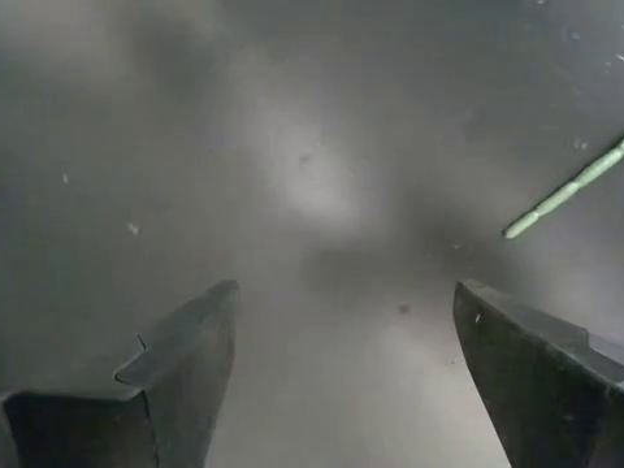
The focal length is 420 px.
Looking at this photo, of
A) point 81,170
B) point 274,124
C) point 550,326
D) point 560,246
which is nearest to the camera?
point 550,326

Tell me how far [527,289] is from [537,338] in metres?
0.13

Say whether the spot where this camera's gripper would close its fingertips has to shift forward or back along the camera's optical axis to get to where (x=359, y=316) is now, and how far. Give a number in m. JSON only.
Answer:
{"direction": "forward", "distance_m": 0.102}

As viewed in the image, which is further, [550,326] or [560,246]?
[560,246]

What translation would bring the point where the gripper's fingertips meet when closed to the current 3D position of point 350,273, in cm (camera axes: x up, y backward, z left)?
(-0.2, -10.3, -0.7)

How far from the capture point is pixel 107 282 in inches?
9.73

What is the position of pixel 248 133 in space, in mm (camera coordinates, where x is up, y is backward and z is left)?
(53, -223, 33)

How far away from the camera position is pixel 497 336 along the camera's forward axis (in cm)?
8.6

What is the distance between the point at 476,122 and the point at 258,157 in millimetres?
109

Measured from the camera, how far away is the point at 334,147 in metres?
0.21

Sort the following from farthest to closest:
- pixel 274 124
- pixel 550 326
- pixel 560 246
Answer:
1. pixel 274 124
2. pixel 560 246
3. pixel 550 326

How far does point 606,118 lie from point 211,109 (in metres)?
0.19

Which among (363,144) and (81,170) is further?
(81,170)

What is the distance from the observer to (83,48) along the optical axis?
24.8 centimetres

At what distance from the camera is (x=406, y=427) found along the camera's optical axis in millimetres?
207

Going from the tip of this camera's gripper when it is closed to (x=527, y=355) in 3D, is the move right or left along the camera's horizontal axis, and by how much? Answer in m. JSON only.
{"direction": "right", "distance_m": 0.027}

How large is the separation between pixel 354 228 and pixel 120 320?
147mm

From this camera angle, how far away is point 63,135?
0.25m

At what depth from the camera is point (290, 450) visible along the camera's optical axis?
22.2 cm

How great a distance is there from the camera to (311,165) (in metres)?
0.22

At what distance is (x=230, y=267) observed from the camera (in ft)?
0.75

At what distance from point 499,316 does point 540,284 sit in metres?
0.12

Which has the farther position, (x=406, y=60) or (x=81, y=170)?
(x=81, y=170)

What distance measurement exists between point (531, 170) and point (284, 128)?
0.397 ft

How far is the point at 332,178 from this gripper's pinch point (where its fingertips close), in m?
0.11

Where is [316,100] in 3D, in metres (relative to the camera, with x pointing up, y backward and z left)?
(0.068, -0.214, -0.002)

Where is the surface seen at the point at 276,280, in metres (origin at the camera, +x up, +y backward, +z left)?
(-0.024, -0.221, 0.019)
